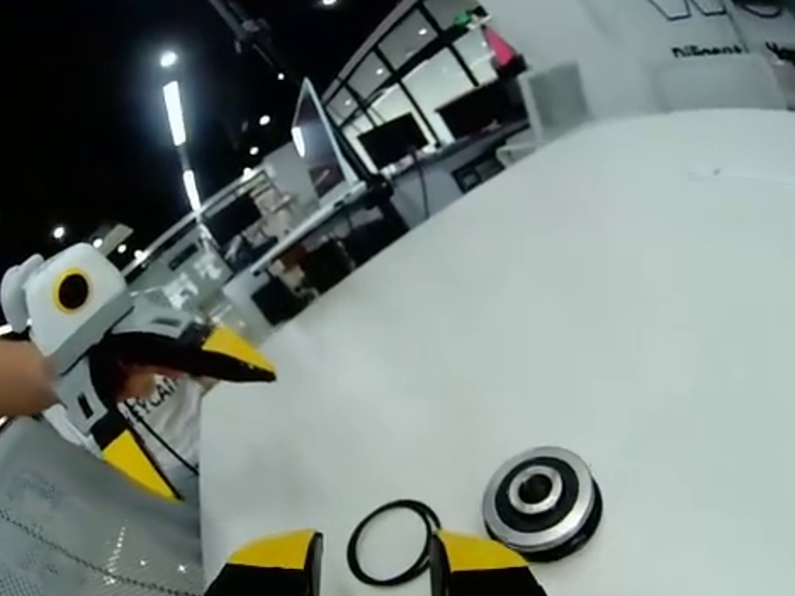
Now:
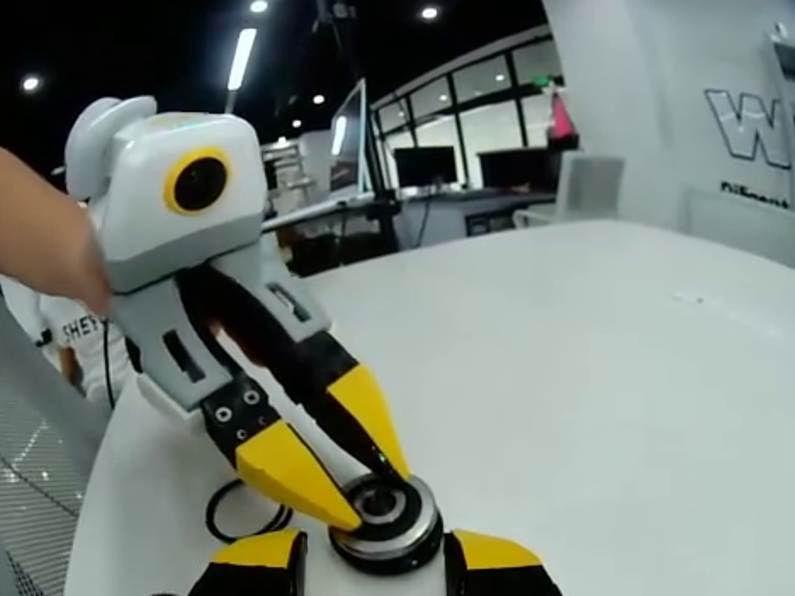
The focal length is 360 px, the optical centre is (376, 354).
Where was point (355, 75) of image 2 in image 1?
[296, 80]
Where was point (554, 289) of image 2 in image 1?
[578, 210]
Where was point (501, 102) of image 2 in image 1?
[436, 53]
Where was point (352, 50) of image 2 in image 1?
[281, 57]
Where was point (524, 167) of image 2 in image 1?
[484, 106]
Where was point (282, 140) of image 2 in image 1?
[247, 170]
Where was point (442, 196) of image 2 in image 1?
[422, 162]
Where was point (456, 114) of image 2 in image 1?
[398, 82]
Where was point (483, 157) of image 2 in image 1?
[441, 111]
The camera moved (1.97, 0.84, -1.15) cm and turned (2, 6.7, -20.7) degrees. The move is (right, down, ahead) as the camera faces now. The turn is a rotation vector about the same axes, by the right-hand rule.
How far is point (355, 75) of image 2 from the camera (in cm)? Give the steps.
Same point in image 1: (296, 80)
Lens distortion: too large to triangulate
Depth: about 57.2 cm
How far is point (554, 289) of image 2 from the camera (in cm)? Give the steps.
Same point in image 1: (578, 210)
Lens distortion: too large to triangulate
Depth: about 37.1 cm
